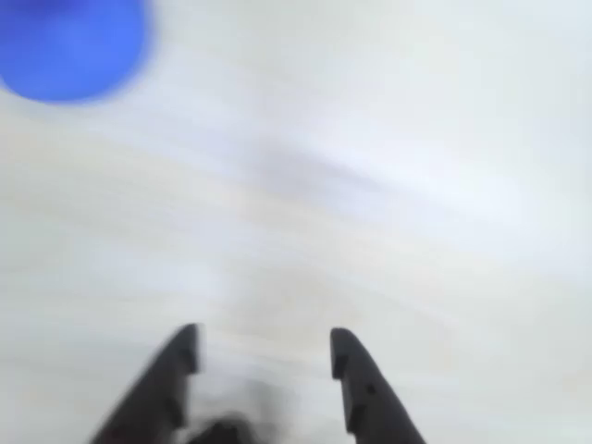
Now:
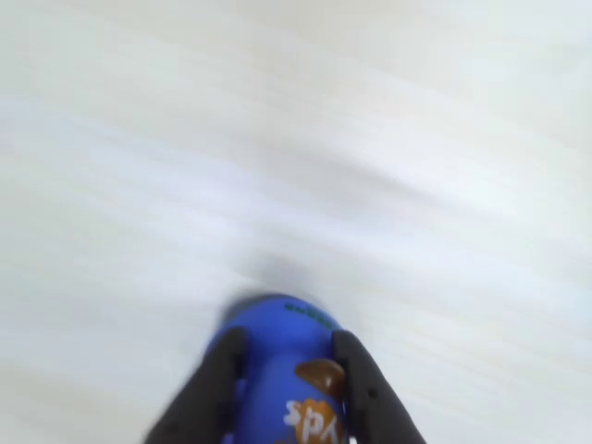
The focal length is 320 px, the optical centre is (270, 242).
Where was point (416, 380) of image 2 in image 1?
[293, 164]
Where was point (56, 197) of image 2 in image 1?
out of view
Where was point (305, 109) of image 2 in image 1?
out of view
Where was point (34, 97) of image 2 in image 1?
out of view
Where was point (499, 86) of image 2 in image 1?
out of view
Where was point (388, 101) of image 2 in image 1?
out of view
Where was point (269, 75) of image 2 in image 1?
out of view
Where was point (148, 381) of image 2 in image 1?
[64, 165]
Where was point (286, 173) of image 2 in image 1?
out of view
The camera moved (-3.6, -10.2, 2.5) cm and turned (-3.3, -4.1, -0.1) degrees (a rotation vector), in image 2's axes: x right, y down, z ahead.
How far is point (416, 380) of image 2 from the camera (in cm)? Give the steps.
Same point in image 1: (293, 164)
Lens distortion: small
Without the rotation = (293, 164) rotated by (3.3, 4.1, 0.1) degrees = (317, 144)
Disparity in y = 144 - 380 = -236 px
Pixels from centre = 144 - 242 = -98 px
Depth = (focal length * move down - pixels from centre * move ahead) / disparity = (320 * (-10.2) - (-98) * 2.5) / (-236) = (-3264 - (-245)) / (-236) = -3019 / (-236) = 12.8 cm
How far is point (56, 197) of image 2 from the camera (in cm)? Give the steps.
Same point in image 1: out of view, so can't triangulate
Depth: about 12.4 cm
